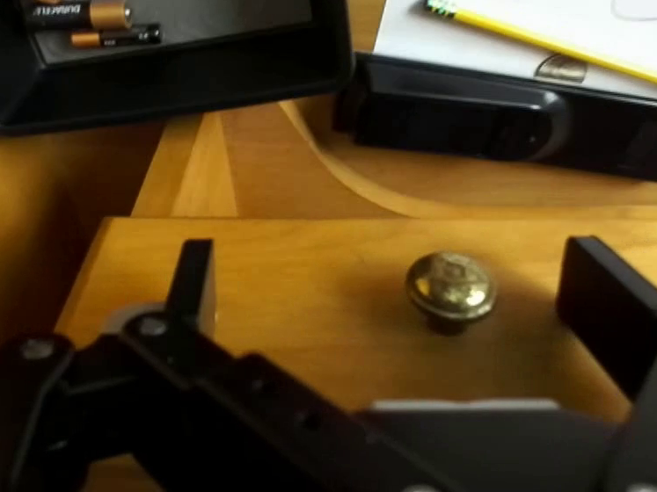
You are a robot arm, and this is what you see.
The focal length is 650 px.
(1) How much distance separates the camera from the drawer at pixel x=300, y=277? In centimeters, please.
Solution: 18.0 cm
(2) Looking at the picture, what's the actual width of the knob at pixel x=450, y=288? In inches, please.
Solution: 0.9 in
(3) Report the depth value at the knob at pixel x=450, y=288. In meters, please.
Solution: 0.159 m
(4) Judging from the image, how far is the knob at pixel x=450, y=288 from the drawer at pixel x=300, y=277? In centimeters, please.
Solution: 4.2 cm
